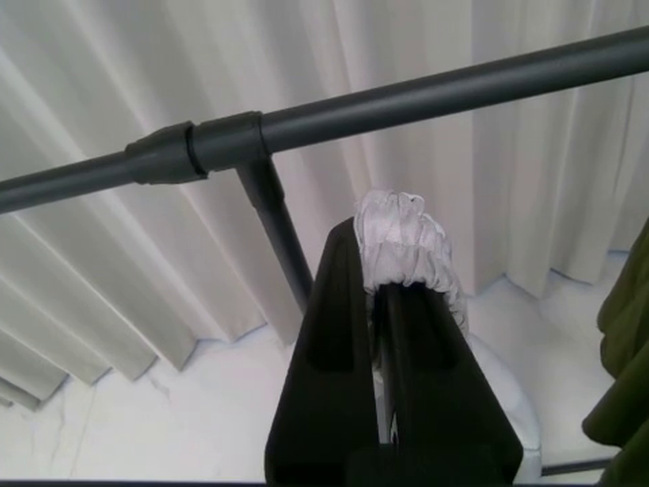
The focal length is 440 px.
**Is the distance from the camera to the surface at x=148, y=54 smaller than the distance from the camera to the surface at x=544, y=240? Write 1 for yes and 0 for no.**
1

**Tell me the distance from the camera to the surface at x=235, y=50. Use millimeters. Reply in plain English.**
816 millimeters.

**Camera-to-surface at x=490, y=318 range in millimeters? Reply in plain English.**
It's roughly 1343 millimeters from the lens.

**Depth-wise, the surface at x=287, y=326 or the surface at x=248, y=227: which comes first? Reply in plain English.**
The surface at x=248, y=227 is nearer.

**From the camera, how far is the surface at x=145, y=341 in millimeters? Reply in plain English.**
Somewhere near 1414 millimeters.

